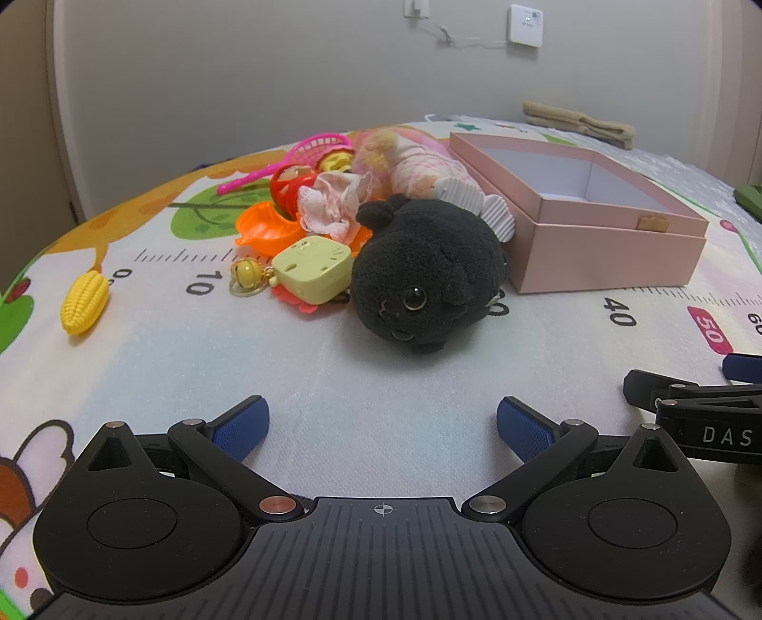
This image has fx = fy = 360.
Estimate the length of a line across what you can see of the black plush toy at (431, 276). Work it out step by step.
True size ≈ 7.0 cm
Edges: (353, 265), (500, 286)
Apparent size = sqrt((500 - 353)^2 + (286 - 265)^2) = 148 px
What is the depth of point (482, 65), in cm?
99.8
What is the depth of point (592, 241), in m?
0.200
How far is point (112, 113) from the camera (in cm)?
95.2
